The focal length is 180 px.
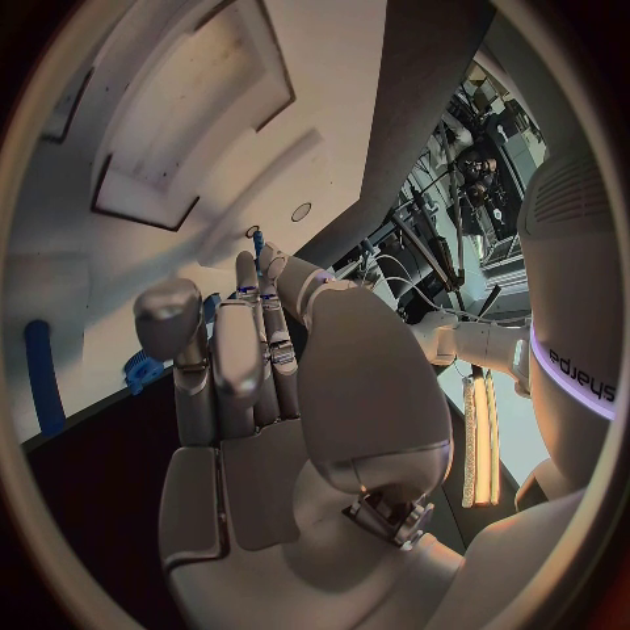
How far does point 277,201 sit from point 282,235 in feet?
0.178

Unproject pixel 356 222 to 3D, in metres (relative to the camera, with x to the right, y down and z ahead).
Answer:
(0.099, -0.156, 0.352)

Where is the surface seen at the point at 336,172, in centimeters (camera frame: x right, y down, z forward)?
(2.5, -10.5, 14.3)

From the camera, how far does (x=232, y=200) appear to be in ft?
0.310

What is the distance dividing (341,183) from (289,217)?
0.067 meters

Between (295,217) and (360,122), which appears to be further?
(295,217)

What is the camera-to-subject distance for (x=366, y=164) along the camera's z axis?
16.6 cm

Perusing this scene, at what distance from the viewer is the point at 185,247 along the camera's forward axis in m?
0.098

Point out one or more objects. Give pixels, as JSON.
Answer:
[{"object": "long blue cylinder", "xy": [42, 378]}]

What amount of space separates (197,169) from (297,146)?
0.064m

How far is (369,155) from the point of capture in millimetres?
151

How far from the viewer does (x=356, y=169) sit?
0.162 metres

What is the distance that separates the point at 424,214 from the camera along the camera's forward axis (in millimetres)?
576

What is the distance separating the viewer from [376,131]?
0.121 meters

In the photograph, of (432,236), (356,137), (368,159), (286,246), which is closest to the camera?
(356,137)

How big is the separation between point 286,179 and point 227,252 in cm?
6.6

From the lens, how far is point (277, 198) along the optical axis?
0.391 ft

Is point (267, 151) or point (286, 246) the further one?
point (286, 246)
